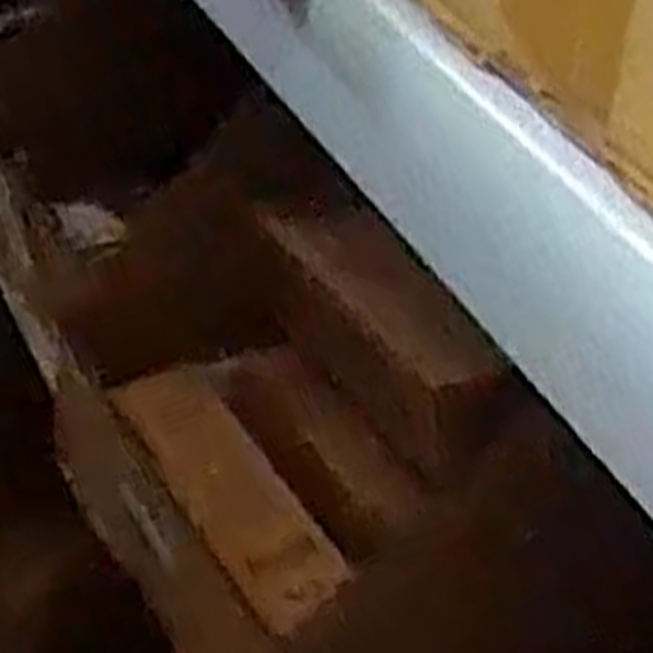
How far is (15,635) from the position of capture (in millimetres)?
1497

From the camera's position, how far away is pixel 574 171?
28.8 cm

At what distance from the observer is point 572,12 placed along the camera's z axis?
0.284 meters

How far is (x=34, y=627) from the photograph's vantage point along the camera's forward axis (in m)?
1.482
